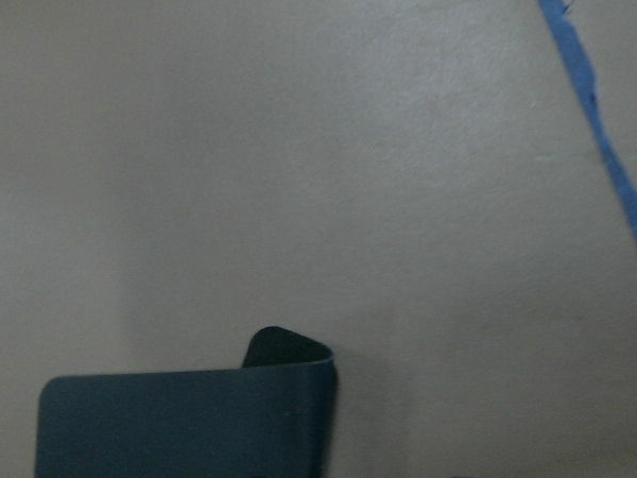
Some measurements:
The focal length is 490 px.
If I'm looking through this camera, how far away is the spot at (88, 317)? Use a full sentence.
As far as I can tell, the spot at (88, 317) is 23.6 cm from the camera.
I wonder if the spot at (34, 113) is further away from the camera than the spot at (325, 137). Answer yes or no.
yes
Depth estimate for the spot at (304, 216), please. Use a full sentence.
The spot at (304, 216) appears at a camera distance of 22.2 cm.
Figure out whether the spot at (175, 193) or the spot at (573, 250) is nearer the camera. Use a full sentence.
Out of the spot at (573, 250) and the spot at (175, 193), closest to the camera is the spot at (573, 250).
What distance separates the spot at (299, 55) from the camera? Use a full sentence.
The distance between the camera and the spot at (299, 55) comes out to 23.7 cm.
